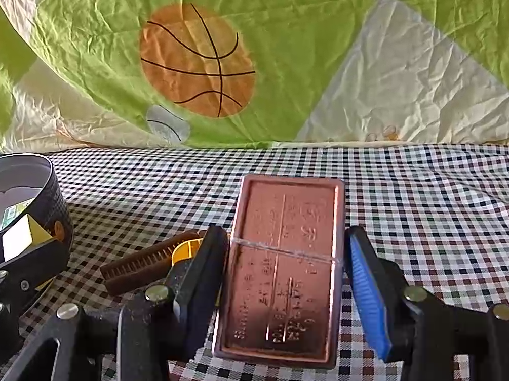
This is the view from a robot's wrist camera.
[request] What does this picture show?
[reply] A black two-fingered gripper is at a flat copper-coloured object above a checked cloth, with a few other items to the left and a colourful ball-patterned fabric behind.
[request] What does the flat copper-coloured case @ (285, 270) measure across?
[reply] around 41 mm
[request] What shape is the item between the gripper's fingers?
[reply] It is a flat rectangle with slightly rounded corners.
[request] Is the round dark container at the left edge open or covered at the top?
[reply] Open at the top
